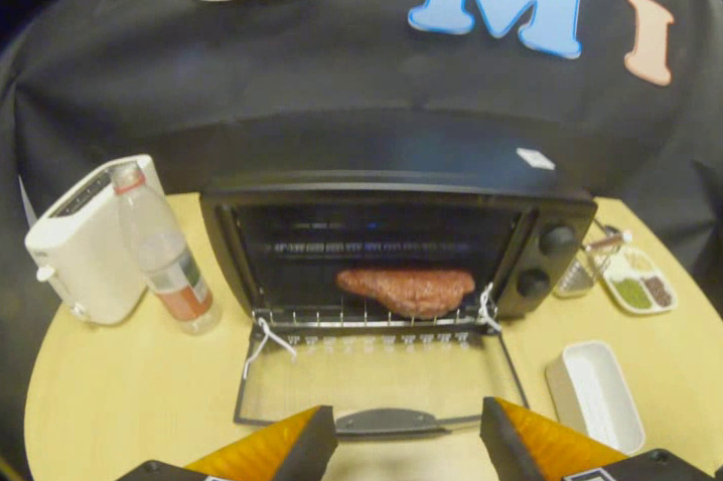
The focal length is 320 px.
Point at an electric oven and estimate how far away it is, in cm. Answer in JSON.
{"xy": [397, 244], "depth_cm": 27.6}
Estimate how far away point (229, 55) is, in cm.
36.3
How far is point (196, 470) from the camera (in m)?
0.07
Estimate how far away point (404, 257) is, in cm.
29.0
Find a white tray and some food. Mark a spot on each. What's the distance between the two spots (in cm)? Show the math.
White tray: pixel (596, 394), depth ≈ 29.3 cm
Food: pixel (409, 289), depth ≈ 29.5 cm
Offset in the image plane ≈ 26.3 cm
Depth offset = 29.5 − 29.3 = 0.2 cm
Straight-line distance = √(offset in the image plane² + depth offset²) = √(26.3² + 0.2²) = 26.3 cm
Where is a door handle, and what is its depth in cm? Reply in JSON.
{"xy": [389, 422], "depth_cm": 25.3}
